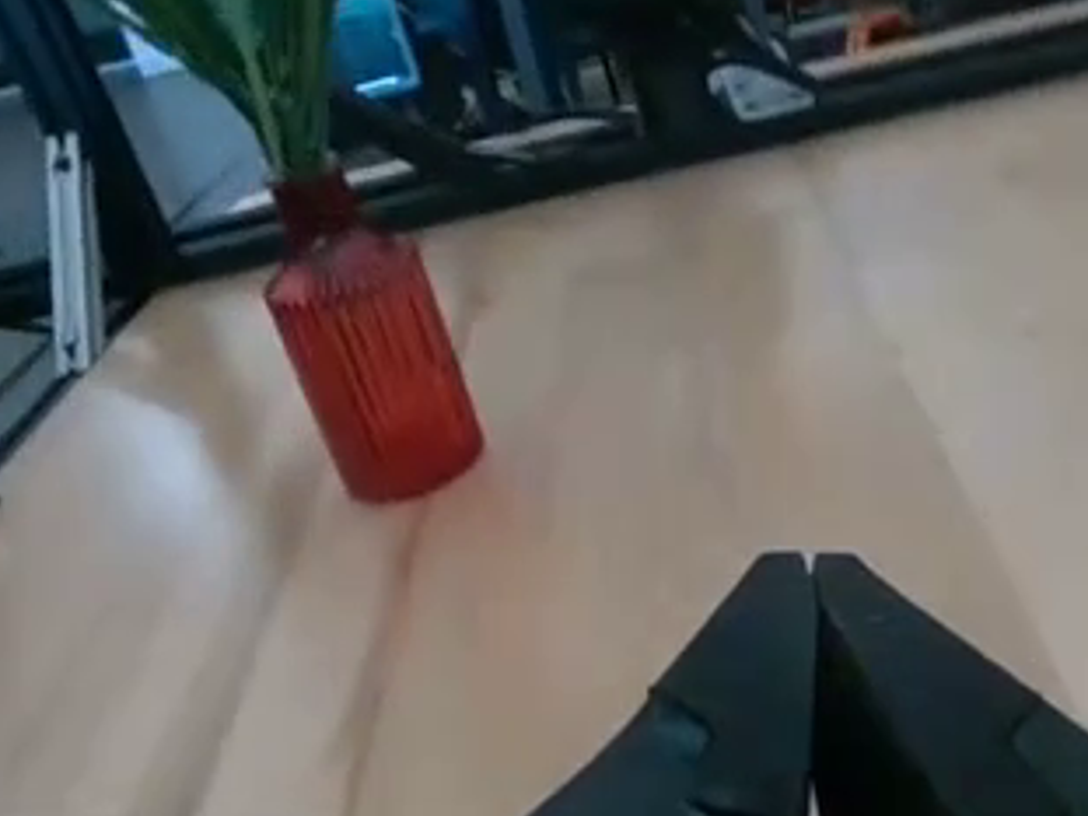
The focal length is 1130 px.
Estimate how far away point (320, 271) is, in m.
0.402
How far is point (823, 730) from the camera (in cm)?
8.6
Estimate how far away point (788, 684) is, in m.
0.075
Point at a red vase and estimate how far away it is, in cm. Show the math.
Location: (372, 362)
Opposite edges: (305, 184), (428, 493)
Size in the image = √((428 - 305)² + (493 - 184)²) = 333 px
Real size ≈ 12.3 cm
Depth = focal length · real size / size in the image = 1130 · 12.3 / 333 = 41.7 cm
